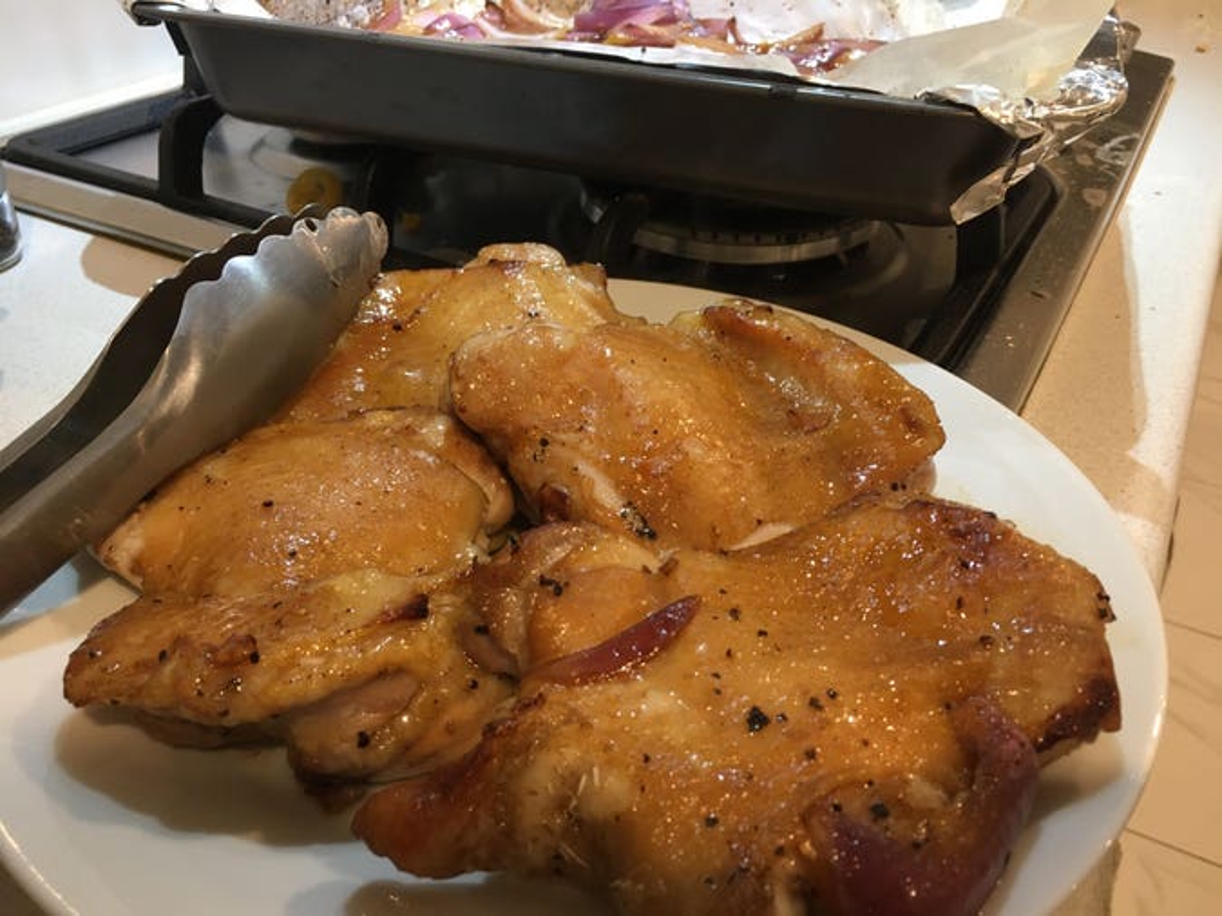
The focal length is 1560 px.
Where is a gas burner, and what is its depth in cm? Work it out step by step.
Position in the image: (723, 229)
Edges: (582, 207), (864, 243)
Span in the image = √((864 - 582)² + (243 - 207)²) = 284 px
Physical span ≈ 9.5 cm
Distance from the camera = focal length × physical span / span in the image = 1560 × 9.5 / 284 = 52.2 cm
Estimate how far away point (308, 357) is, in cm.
41.7
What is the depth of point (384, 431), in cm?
39.4
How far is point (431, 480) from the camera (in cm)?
38.1
